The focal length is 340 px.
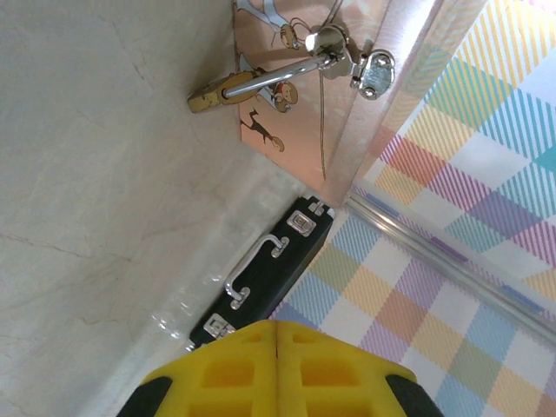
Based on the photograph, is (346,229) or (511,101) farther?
(346,229)

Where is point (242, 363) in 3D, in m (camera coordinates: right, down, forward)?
(-0.006, 0.032, 0.071)

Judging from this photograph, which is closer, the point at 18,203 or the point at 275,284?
the point at 18,203

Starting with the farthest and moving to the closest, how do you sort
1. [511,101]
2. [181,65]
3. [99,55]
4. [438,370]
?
[438,370], [511,101], [181,65], [99,55]

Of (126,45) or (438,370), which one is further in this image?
(438,370)

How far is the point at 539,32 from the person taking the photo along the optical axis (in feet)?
1.24

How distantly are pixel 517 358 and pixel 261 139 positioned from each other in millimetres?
809

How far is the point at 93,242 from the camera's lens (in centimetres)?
17.5

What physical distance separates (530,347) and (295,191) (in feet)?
2.13

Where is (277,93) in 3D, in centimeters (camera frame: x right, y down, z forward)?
(0.2, -6.1, 17.8)

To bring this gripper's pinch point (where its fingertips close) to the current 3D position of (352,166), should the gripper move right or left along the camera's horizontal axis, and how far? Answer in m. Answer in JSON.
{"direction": "right", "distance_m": 0.041}

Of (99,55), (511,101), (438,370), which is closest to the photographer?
(99,55)

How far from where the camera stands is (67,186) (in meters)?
0.14

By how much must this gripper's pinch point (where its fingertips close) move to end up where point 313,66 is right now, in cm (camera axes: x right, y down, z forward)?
(1.4, -8.8, 3.3)

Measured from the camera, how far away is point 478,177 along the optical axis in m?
0.58

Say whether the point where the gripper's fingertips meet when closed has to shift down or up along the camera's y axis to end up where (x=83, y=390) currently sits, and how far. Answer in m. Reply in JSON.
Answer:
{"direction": "down", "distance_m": 0.118}

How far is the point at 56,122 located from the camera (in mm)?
117

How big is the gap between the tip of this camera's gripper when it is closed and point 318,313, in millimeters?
683

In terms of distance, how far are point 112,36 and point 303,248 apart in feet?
1.42

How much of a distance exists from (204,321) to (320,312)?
0.33m

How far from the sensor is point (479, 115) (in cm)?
49.3

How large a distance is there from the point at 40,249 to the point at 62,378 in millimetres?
146

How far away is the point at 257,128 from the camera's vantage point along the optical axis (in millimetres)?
219

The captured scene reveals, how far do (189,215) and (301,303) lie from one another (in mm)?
547

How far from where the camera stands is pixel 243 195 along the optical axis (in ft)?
1.07

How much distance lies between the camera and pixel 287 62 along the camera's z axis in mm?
156

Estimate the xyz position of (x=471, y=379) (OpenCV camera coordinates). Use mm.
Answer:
(411, 351, 698)
